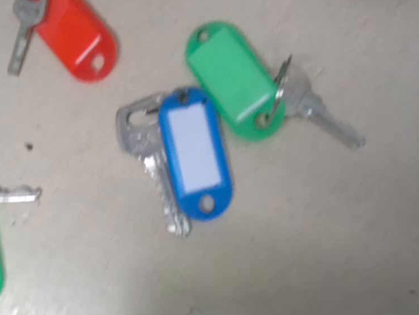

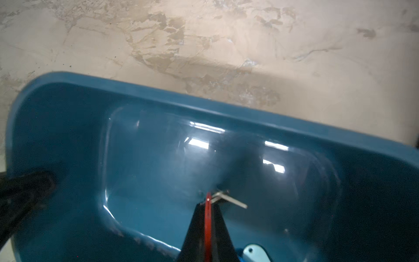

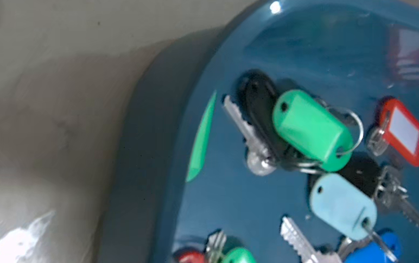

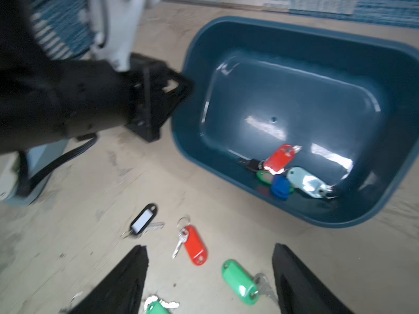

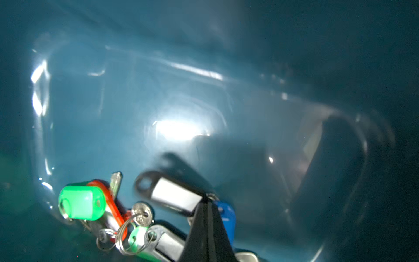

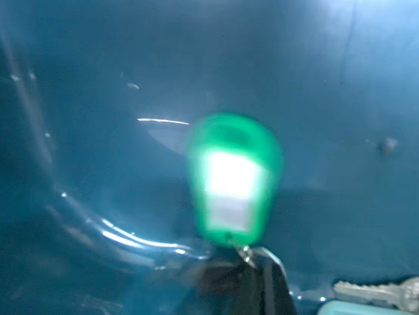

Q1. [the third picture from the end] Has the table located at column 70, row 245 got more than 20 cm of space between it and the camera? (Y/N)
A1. Y.

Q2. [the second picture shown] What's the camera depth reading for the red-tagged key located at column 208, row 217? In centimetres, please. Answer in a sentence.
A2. The camera is separated from the red-tagged key located at column 208, row 217 by 7.8 cm.

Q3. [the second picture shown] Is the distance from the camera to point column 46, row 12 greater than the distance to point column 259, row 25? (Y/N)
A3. Y.

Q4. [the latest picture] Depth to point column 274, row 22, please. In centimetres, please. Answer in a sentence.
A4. Point column 274, row 22 lies at roughly 6.2 cm from the camera.

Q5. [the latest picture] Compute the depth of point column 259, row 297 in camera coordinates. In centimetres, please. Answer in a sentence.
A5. Measured from the camera, point column 259, row 297 is 7.9 cm away.

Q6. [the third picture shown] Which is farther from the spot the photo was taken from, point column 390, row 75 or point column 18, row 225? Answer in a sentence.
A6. Given point column 390, row 75 and point column 18, row 225, the farther one from the lens is point column 390, row 75.

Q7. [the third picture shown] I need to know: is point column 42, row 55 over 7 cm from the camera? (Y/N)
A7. Y.

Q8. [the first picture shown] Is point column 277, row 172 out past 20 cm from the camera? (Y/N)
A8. N.

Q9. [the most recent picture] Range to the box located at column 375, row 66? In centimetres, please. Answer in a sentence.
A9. The z-distance from the camera to the box located at column 375, row 66 is 6.1 cm.

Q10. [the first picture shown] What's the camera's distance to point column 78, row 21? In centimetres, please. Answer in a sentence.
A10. Point column 78, row 21 appears at a camera distance of 15.6 cm.

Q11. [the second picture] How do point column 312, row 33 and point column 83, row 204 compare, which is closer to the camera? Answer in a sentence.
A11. When point column 312, row 33 and point column 83, row 204 are compared by distance to the camera, the closer is point column 83, row 204.

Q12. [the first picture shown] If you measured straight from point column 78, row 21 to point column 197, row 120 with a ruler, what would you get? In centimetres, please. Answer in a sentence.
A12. distance from point column 78, row 21 to point column 197, row 120 is roughly 6.2 cm

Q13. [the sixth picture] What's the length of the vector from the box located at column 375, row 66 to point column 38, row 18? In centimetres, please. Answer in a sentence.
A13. The straight-line distance between the box located at column 375, row 66 and point column 38, row 18 is 9.1 cm.

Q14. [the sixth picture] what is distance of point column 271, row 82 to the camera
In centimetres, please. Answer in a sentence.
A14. The range from the camera to point column 271, row 82 is 7.1 cm.

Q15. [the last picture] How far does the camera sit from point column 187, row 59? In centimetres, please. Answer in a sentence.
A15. The distance from the camera to point column 187, row 59 comes out to 7.4 cm.

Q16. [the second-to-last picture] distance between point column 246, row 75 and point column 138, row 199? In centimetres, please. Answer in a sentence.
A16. In the real scene, point column 246, row 75 and point column 138, row 199 are separated by 11.4 cm, point to point.

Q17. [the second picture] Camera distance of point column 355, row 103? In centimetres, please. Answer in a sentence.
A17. The picture puts point column 355, row 103 at a depth of 17.8 cm.

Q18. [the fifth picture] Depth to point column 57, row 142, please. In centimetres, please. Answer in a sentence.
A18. In camera coordinates, point column 57, row 142 has a depth of 11.6 cm.

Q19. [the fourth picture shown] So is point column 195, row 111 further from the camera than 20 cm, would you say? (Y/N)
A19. Y.

